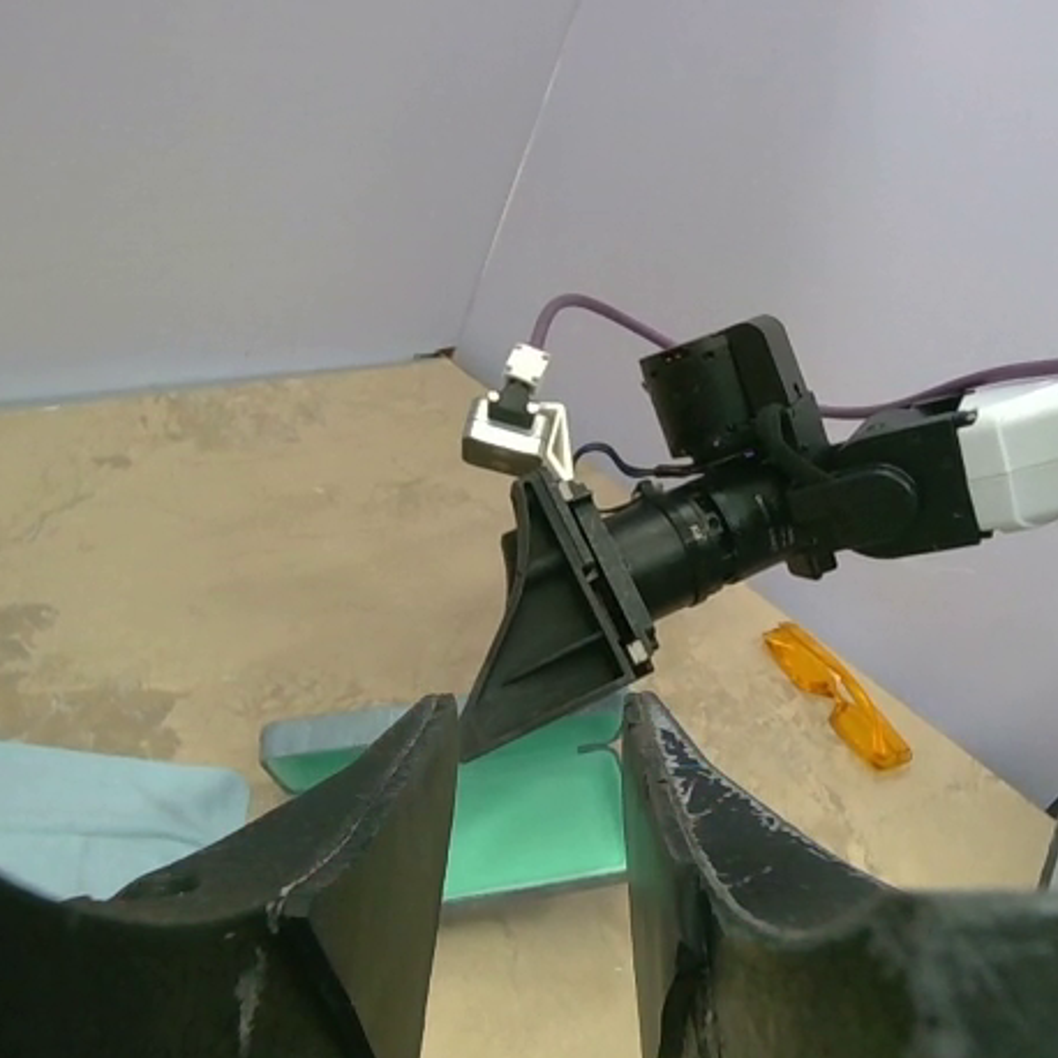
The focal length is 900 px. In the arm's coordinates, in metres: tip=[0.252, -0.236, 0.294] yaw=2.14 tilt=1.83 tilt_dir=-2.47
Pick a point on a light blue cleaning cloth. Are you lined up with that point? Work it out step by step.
Light blue cleaning cloth: at (65, 821)
Where the gripper would land if it went straight down: below the picture
Gap right in the picture: about -0.129 m
Gap up in the picture: about 0.161 m
Picture right, in the arm's axes = (cos(yaw), sin(yaw)) = (cos(2.14), sin(2.14)) = (-0.539, 0.842)
Picture up, in the arm's axes = (-sin(yaw), cos(yaw)) = (-0.842, -0.539)
Move = gap right * picture right + gap up * picture up = -0.129 * (-0.539, 0.842) + 0.161 * (-0.842, -0.539) = (-0.066, -0.195) m
Goal = tip + move = (0.252, -0.236) + (-0.066, -0.195) = (0.186, -0.431) m
Length of the move = sqrt((-0.066)^2 + (-0.195)^2) = 0.206 m
Lined up (within 0.02 m)? 0.206 >= 0.02, so no
